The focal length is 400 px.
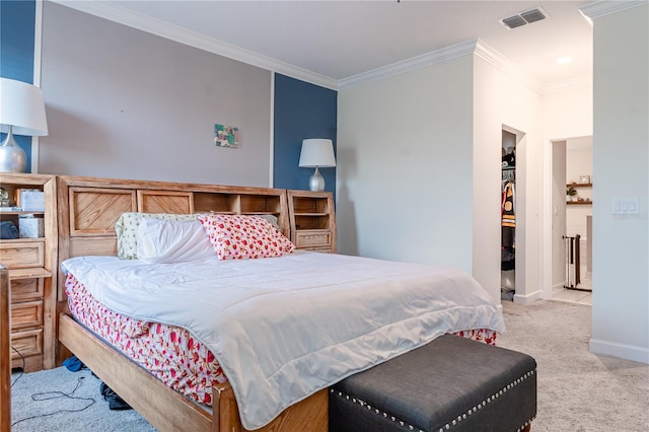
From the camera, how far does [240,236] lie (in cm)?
288

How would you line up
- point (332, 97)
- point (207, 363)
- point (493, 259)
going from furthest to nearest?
point (332, 97)
point (493, 259)
point (207, 363)

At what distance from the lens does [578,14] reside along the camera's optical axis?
3.07m

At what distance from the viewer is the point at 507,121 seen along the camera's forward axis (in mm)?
4164

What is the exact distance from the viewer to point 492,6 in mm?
2975

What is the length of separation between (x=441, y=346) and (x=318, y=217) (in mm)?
2847

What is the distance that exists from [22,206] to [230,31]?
2081 mm

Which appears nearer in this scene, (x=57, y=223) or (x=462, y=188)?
(x=57, y=223)

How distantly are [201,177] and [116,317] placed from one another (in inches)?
75.9

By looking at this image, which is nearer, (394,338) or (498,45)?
(394,338)

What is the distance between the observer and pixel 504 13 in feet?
10.1

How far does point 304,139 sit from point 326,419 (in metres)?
3.36

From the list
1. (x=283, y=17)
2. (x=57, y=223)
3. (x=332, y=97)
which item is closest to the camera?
(x=57, y=223)

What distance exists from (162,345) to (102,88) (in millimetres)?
2355

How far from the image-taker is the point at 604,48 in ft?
9.65

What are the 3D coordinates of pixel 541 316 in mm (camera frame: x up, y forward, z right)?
(-1001, 3943, 2148)

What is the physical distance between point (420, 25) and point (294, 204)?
2105mm

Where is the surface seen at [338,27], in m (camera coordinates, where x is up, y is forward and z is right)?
(1.58, 3.34, 0.12)

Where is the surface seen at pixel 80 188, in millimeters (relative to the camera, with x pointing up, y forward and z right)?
(193, 2752, -1689)

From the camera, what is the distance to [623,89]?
9.37 ft

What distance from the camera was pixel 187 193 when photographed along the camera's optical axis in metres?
3.34

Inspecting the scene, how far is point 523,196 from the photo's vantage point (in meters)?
4.66

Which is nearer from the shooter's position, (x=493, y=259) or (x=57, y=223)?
(x=57, y=223)
